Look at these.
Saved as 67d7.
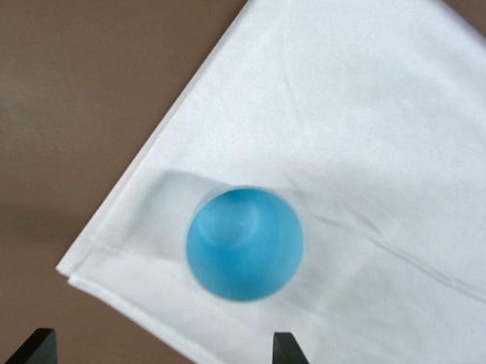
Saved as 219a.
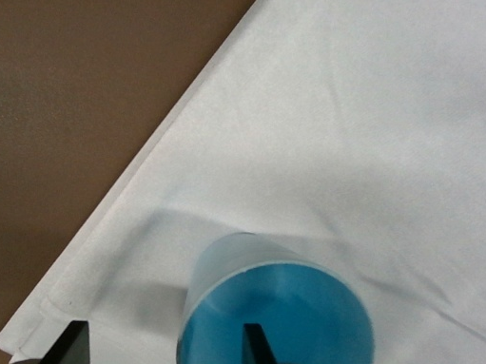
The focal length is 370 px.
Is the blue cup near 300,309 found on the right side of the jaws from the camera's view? yes
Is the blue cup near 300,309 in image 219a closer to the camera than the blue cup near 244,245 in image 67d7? yes
